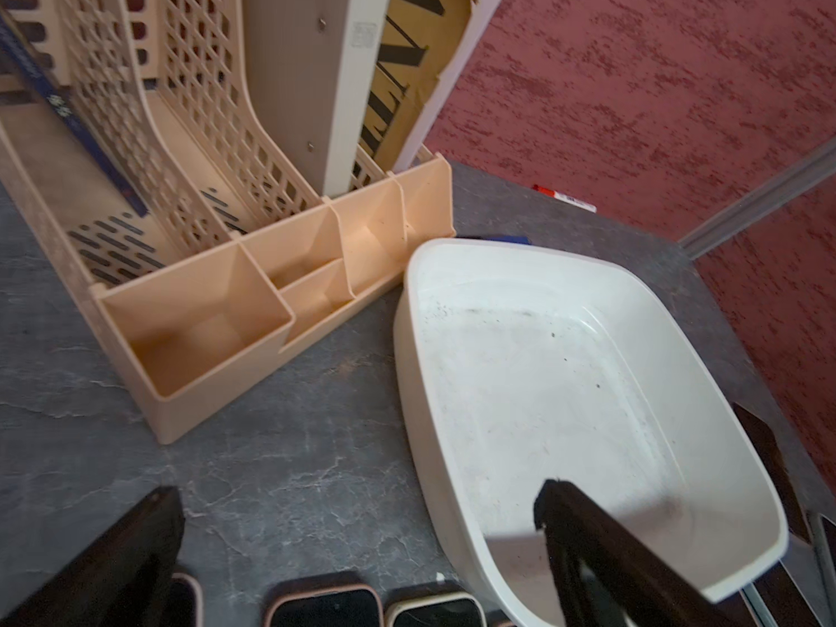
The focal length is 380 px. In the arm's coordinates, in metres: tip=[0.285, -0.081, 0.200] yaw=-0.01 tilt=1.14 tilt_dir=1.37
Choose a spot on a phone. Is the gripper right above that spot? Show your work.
Phone: at (350, 604)
Going straight down, the gripper lands at: (246, 551)
Offset right in the picture ≈ 0.066 m
Offset up in the picture ≈ -0.025 m
Picture right, in the arm's axes = (cos(yaw), sin(yaw)) = (cos(-0.01), sin(-0.01)) = (1.000, -0.010)
Picture up, in the arm's axes = (-sin(yaw), cos(yaw)) = (0.010, 1.000)
Move = offset right × picture right + offset up × picture up = 0.066 × (1.000, -0.010) + (-0.025) × (0.010, 1.000) = (0.066, -0.026) m
New position = tip + move = (0.285, -0.081) + (0.066, -0.026) = (0.351, -0.107) m
Length of the move = √(0.066² + (-0.026)²) = 0.071 m
Lined up (within 0.02 m)? 0.071 ≥ 0.02, so no
